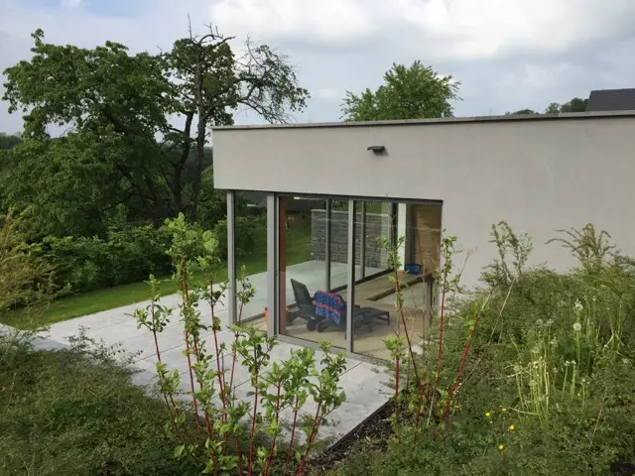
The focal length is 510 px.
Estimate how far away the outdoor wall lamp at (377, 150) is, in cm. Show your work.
Edges: (366, 149), (386, 149)
Real size ≈ 27.1 cm
Size in the image = 386 - 366 = 20 px
Distance = focal length × real size / size in the image = 510 × 27.1 / 20 = 691.0 cm
